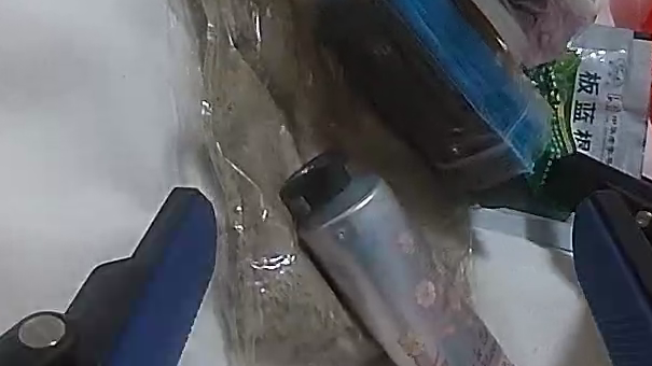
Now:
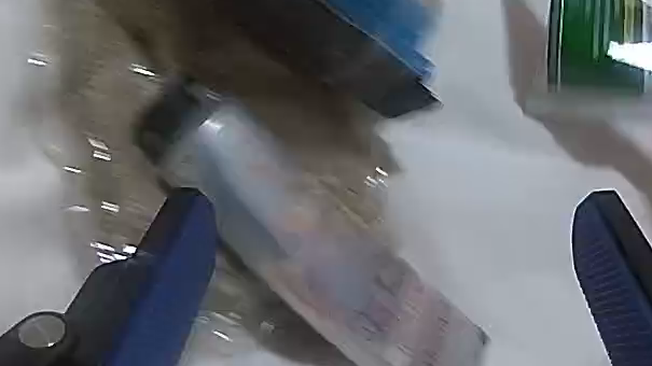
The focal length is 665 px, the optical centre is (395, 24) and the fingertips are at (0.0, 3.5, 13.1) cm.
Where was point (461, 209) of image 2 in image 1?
[537, 296]
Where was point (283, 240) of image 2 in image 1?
[409, 312]
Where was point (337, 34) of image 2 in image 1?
[468, 127]
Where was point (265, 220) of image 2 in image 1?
[396, 292]
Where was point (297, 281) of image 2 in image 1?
[418, 348]
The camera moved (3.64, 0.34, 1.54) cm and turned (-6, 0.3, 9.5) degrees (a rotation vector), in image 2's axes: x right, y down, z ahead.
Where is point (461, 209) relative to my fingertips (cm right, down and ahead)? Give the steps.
Match in image 1: (537, 296)
Lens distortion: too large to triangulate
Depth by eye ≈ 18.7 cm
Right of the camera ≈ 1.9 cm
Down from the camera ≈ 5.4 cm
From the fingertips = (right, down, depth) − fingertips = (1.9, 5.4, 18.7) − (0.0, 3.5, 13.1) = (1.9, 1.9, 5.6) cm
Would closing now pinch that exact spot? no
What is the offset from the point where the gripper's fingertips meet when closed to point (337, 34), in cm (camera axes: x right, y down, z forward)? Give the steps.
Match in image 1: (468, 127)
Lens distortion: small
With the camera's turn undone = (468, 127) rotated by (6, -0.3, -9.5) degrees = (474, 44)
Parallax in x = 474 − 337 = 137 px
Pixels from centre = 474 − 395 = 79 px
Depth = (focal length × move right − pixels from centre × move ahead) / parallax = (665 × 3.64 − 79 × 1.54) / 137 = (2420.6 − 121.66) / 137 = 2298.94 / 137 = 16.8 cm
Right of the camera = (x − centre x) × depth / focal length = (337 − 395) × 16.8 / 665 = -1.5 cm
Down from the camera = (y − centre y) × depth / focal length = (34 − 24) × 16.8 / 665 = 0.3 cm
From the fingertips = (right, down, depth) − fingertips = (-1.5, 0.3, 16.8) − (0.0, 3.5, 13.1) = (-1.5, -3.2, 3.7) cm
Would closing now pinch that exact spot? no
